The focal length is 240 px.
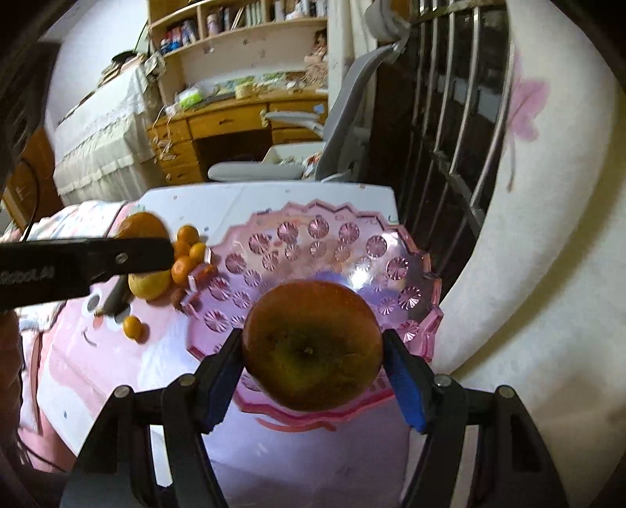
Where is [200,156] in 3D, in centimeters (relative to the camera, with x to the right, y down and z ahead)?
(-70.3, -70.0, 124.4)

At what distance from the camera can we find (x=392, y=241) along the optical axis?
281mm

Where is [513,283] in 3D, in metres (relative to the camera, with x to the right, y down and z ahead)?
(0.087, 0.006, 0.078)

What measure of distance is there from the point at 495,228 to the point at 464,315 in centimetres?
6.3

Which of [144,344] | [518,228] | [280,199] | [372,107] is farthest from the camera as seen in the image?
[372,107]

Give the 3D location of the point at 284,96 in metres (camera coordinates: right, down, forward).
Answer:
(-0.146, -0.843, 0.937)

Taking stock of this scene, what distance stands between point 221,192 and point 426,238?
20.09 inches

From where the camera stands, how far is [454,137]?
0.38 meters

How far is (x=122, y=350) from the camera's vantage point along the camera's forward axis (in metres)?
0.26

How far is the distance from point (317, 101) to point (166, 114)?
1068 millimetres

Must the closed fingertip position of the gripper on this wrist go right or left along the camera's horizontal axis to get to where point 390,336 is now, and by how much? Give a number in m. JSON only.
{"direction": "right", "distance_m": 0.033}

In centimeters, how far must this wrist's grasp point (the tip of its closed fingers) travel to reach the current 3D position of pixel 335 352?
4.7

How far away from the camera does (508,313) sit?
86 millimetres

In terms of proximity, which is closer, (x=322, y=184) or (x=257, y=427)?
(x=257, y=427)

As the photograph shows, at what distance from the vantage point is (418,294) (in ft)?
0.78

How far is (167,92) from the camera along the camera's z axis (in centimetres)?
106.1

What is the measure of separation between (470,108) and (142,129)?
5.681 feet

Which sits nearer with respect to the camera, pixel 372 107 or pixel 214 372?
pixel 214 372

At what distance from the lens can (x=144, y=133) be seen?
1090 mm

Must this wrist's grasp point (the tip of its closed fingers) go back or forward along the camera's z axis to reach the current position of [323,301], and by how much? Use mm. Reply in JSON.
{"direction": "back", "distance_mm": 38}

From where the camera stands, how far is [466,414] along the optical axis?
0.169ft

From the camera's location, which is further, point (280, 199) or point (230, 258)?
point (280, 199)

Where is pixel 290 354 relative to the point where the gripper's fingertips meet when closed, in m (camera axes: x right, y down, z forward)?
(-0.010, -0.006, -0.046)

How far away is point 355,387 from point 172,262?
11.4 centimetres

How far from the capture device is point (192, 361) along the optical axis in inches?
9.99

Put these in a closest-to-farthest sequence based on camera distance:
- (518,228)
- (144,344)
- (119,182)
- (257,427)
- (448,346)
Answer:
(518,228) → (448,346) → (257,427) → (144,344) → (119,182)

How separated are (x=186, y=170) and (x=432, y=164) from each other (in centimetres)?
140.2
